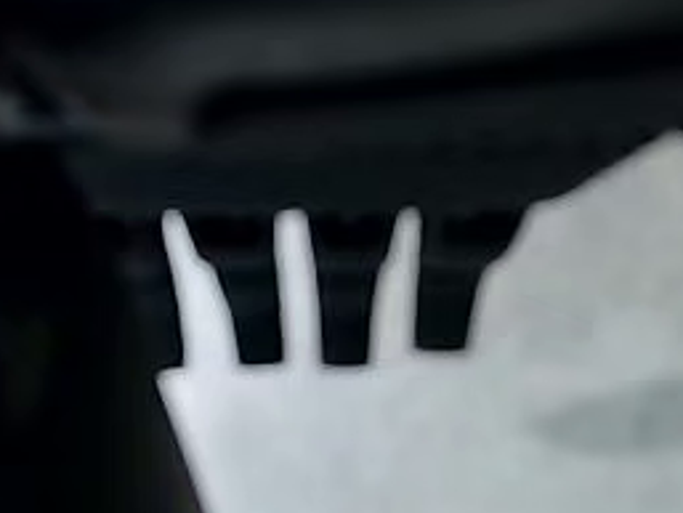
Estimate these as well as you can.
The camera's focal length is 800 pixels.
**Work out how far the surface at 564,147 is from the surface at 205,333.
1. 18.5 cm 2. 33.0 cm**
1

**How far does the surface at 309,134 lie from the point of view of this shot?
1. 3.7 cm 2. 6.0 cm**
2

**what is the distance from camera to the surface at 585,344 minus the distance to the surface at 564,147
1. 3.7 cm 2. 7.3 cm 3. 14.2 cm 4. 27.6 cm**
3

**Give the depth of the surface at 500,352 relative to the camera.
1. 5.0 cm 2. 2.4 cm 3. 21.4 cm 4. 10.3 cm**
3

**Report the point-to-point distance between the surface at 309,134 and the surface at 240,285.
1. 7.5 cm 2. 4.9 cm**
1

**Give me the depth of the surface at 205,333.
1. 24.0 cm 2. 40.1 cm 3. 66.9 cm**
1

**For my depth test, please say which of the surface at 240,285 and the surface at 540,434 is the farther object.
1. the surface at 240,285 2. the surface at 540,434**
2

